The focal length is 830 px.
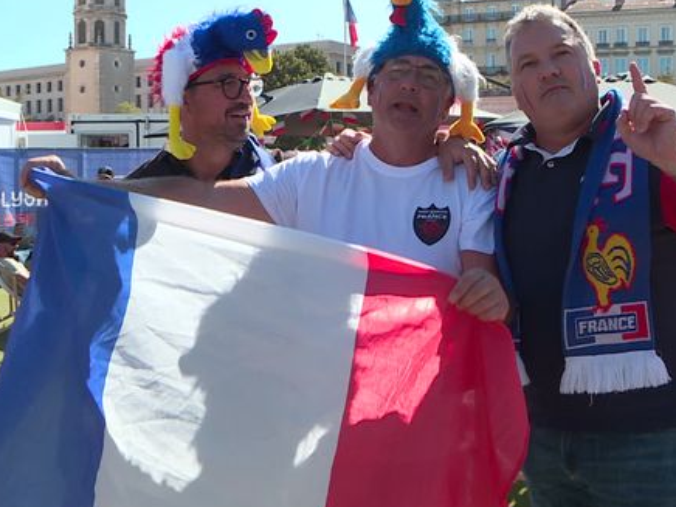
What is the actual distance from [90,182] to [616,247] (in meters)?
1.40

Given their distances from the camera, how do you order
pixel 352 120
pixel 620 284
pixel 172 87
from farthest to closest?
1. pixel 352 120
2. pixel 172 87
3. pixel 620 284

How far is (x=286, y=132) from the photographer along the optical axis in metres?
11.8

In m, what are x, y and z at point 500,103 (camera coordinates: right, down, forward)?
(9.19, -8.54, 46.53)

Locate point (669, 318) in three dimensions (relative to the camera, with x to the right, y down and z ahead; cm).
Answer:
(81, 16, 200)

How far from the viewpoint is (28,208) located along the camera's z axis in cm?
1391

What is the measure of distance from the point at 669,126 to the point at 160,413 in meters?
1.33

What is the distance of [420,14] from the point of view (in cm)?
226

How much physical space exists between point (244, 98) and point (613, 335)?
1643 millimetres

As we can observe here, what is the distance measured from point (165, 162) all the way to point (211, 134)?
0.25 meters

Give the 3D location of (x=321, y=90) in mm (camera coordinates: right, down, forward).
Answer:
(-202, -2041, 10387)

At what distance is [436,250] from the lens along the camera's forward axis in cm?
216

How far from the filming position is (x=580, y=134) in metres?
2.13

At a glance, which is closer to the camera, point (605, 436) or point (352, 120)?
point (605, 436)

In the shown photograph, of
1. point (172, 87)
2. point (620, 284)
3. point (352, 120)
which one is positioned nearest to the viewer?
point (620, 284)

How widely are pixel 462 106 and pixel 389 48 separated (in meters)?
0.28

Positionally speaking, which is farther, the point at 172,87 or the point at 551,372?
the point at 172,87

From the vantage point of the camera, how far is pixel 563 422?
83.1 inches

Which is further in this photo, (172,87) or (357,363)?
(172,87)

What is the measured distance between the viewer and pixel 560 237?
2.08 metres

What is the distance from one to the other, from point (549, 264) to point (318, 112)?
28.6 feet

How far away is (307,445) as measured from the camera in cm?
193

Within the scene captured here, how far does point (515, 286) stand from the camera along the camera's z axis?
214cm
